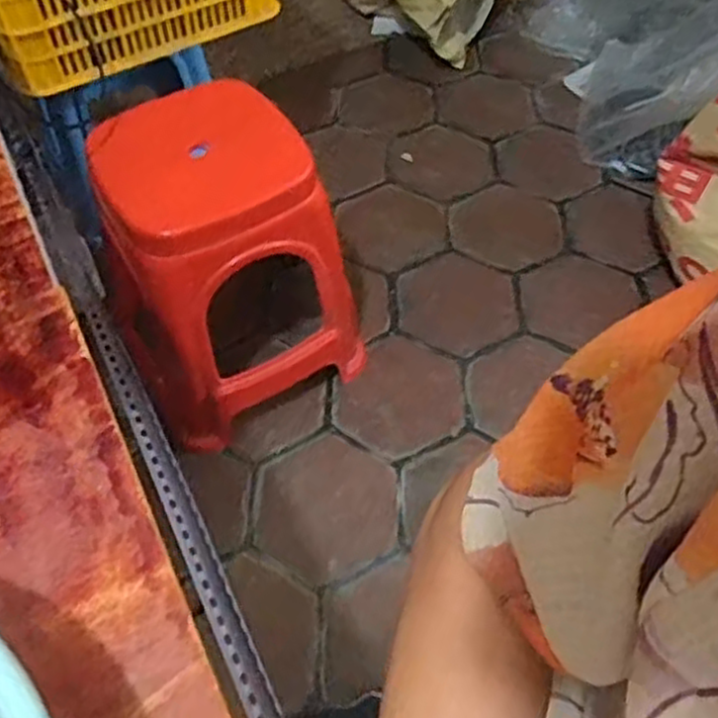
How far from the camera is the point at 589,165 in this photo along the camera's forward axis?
149.7cm

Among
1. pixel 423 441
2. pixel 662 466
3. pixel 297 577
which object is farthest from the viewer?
pixel 423 441

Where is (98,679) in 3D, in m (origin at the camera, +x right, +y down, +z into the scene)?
(-0.133, 0.163, 0.387)

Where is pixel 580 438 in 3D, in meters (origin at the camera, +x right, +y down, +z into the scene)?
(0.077, 0.028, 0.264)

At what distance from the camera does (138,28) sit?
1.000 m

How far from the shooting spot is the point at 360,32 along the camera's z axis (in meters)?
1.856

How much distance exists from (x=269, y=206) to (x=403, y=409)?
43.5 centimetres

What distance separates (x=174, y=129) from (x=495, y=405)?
0.643 metres

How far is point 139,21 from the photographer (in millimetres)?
994

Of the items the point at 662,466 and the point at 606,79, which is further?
the point at 606,79

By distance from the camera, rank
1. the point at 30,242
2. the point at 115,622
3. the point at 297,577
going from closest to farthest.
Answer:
1. the point at 115,622
2. the point at 30,242
3. the point at 297,577

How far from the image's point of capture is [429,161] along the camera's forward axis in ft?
5.045

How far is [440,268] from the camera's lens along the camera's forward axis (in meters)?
1.341

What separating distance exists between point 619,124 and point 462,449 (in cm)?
81.3

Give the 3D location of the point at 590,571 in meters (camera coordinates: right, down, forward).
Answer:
(0.076, 0.069, 0.251)

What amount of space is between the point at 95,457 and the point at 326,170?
4.009 feet

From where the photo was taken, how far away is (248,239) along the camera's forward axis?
0.952 m

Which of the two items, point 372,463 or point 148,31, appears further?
point 372,463

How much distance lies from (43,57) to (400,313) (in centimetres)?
68.3

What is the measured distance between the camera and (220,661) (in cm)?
90.5

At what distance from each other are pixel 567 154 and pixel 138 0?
2.954ft

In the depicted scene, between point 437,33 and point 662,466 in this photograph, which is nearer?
point 662,466

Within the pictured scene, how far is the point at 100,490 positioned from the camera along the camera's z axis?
44.5 centimetres
